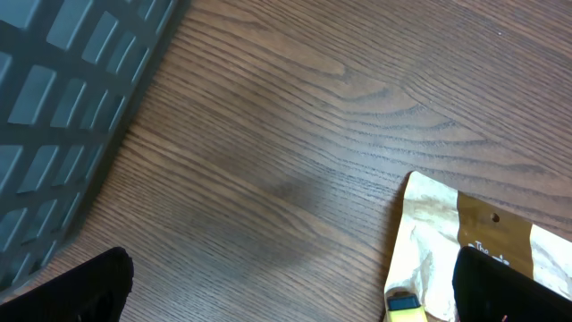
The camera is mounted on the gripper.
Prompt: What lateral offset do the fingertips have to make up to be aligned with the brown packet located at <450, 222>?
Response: 12.6 centimeters right

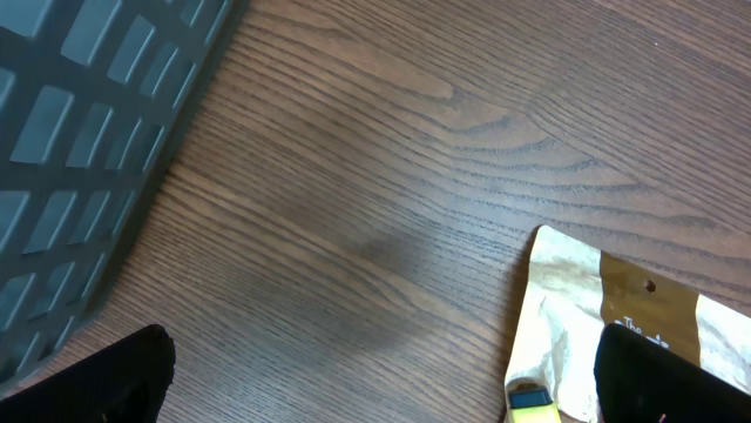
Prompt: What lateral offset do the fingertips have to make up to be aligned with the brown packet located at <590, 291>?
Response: 12.6 centimeters right

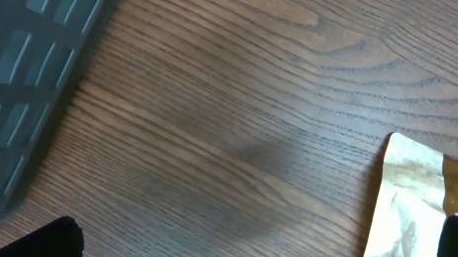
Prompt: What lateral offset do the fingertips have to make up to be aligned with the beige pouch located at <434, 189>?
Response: 12.8 centimeters right

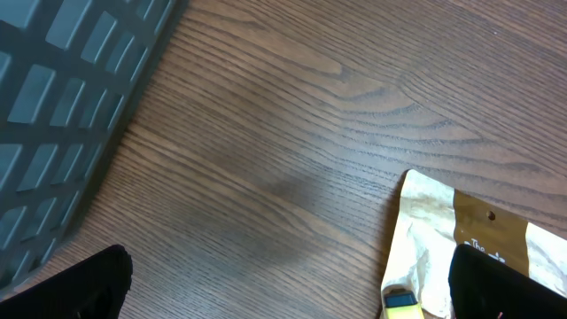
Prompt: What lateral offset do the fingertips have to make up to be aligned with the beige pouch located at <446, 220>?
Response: 12.8 centimeters right

